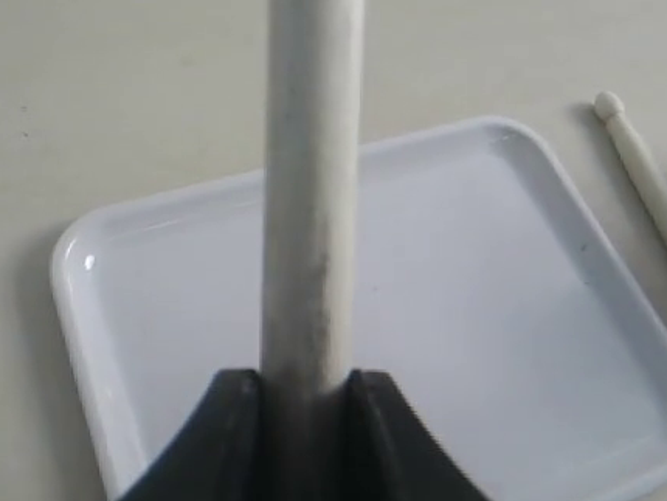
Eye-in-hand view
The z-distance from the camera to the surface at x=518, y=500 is 32.5 cm.
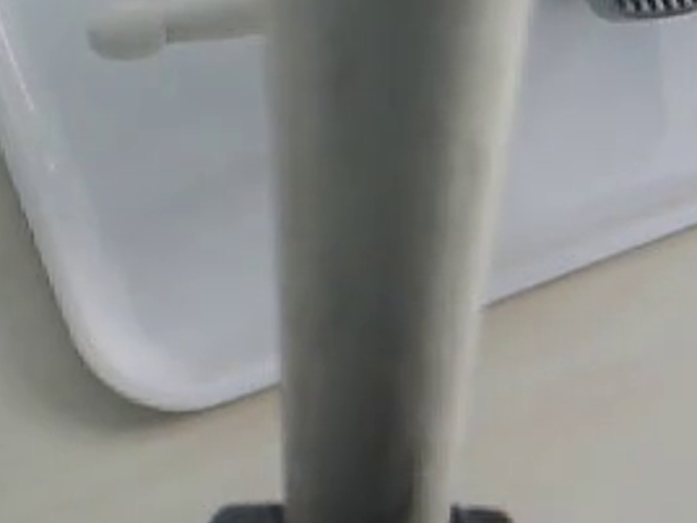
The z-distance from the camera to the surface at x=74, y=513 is 34.0 cm.
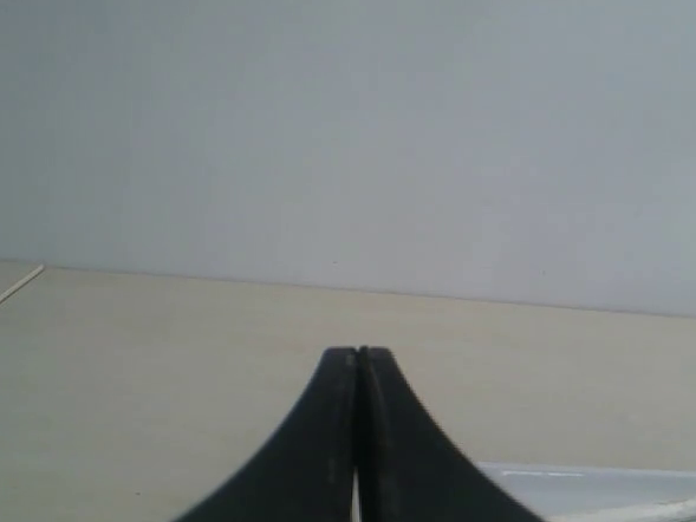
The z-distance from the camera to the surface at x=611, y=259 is 67.6 cm.
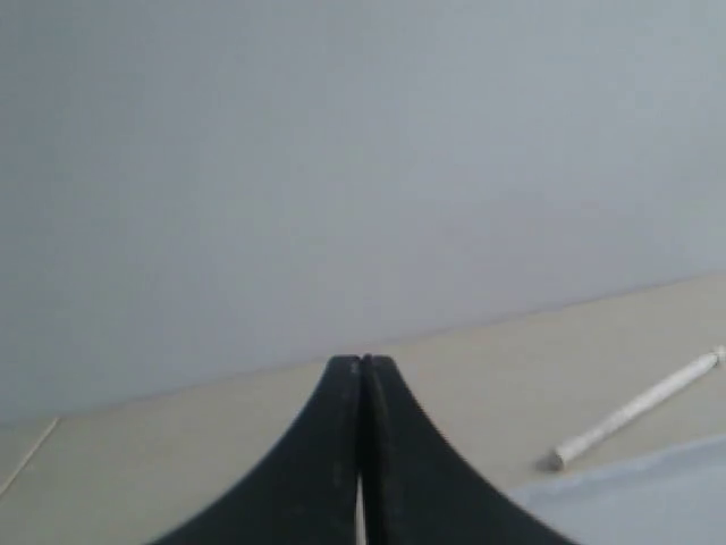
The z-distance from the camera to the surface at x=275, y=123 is 60.8 cm.
